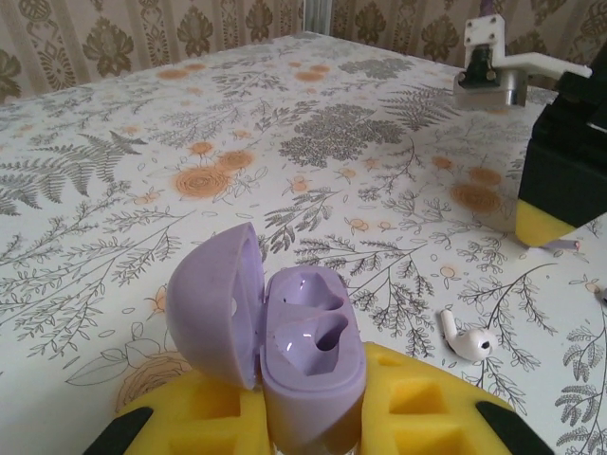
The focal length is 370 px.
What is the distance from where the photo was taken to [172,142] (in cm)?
34.2

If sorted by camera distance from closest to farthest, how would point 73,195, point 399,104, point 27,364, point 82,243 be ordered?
point 27,364
point 82,243
point 73,195
point 399,104

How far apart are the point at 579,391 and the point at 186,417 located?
0.192 meters

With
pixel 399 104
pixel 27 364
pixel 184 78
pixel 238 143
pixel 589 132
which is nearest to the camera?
pixel 27 364

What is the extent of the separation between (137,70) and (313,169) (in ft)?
1.209

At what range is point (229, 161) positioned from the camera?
12.65 inches

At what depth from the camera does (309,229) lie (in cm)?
25.6

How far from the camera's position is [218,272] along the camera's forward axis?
0.068 metres

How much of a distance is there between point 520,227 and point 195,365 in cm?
23.9

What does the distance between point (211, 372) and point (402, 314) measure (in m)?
0.159

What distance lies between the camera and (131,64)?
0.515 metres

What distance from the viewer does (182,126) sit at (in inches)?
14.54

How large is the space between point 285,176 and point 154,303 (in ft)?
0.492

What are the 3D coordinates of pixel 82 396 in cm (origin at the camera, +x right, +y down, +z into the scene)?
(-9.8, 7.4, 16.1)

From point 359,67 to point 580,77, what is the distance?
1.321ft

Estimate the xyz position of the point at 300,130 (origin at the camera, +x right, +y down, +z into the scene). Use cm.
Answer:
(-0.7, -9.9, 37.5)

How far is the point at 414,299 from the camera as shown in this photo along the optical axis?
0.213 metres

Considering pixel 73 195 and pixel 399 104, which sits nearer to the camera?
pixel 73 195

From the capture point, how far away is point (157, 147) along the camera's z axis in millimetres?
334

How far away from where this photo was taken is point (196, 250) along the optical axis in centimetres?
7.6

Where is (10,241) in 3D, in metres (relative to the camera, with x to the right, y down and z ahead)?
(-0.187, 0.008, 0.232)

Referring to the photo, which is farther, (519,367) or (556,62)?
(556,62)

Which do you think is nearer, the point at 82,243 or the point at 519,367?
the point at 519,367
